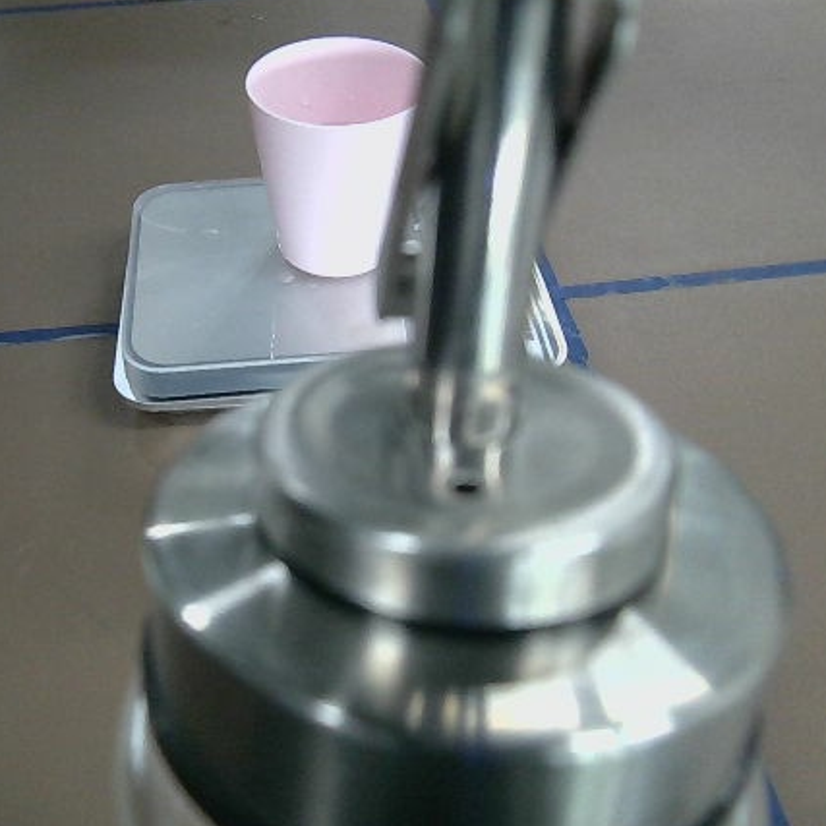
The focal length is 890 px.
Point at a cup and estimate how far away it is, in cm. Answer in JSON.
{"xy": [333, 99], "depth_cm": 40.9}
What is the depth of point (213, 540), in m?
0.161
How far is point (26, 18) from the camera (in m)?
0.716
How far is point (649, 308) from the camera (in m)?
0.450
